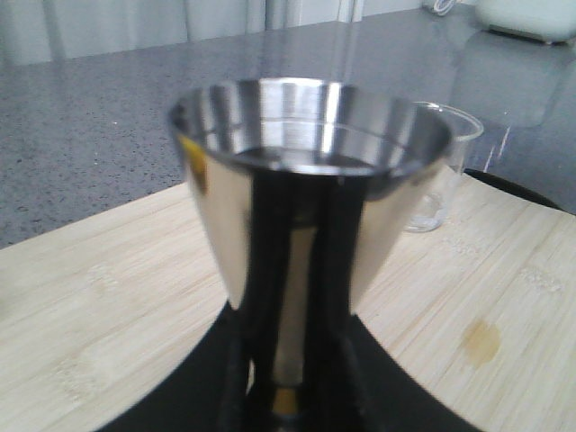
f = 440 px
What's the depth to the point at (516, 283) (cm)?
22.9 centimetres.

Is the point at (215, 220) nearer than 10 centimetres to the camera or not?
Yes.

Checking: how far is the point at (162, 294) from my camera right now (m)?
0.191 metres.

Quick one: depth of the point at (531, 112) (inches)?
20.1 inches.

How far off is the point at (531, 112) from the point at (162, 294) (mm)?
481 millimetres.

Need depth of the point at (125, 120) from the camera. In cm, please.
38.3 centimetres.

